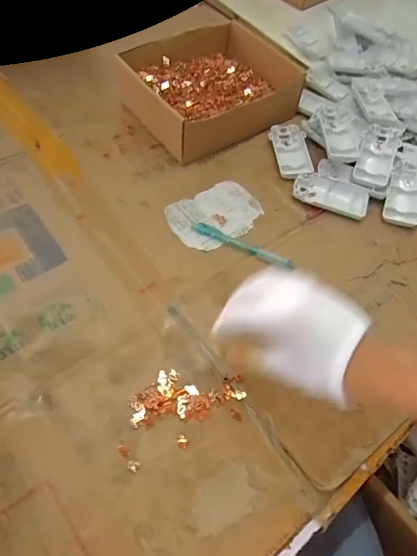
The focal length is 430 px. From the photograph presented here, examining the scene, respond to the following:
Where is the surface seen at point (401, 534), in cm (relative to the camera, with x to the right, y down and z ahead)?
(22.3, 29.8, 50.1)

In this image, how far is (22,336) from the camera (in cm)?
42.3

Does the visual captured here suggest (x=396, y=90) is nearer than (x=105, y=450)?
No

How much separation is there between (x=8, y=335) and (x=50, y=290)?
0.060 metres

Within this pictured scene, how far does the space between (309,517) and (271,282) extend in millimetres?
204

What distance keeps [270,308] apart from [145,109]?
35.8cm

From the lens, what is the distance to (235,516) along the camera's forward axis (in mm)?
364

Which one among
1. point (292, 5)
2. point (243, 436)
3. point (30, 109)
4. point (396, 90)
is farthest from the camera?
point (292, 5)

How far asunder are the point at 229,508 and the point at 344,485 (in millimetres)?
107

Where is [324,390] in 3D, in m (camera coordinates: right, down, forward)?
(0.087, 0.084, 0.322)

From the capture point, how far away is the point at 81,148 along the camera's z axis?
0.566 metres

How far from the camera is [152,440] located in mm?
386

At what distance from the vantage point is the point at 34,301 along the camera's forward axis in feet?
1.455

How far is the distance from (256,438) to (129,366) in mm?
138

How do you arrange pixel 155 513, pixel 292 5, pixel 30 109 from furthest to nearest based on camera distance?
pixel 292 5 → pixel 30 109 → pixel 155 513

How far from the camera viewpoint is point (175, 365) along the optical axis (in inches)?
16.64

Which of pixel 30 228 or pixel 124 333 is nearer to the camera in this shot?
pixel 124 333

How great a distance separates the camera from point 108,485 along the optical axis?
1.197 feet

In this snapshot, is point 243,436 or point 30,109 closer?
point 243,436

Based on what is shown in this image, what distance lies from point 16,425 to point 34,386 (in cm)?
3.6

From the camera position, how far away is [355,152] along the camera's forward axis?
0.561 m

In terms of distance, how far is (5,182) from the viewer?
522mm

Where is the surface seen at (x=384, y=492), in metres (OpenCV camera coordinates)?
(0.204, 0.248, 0.498)
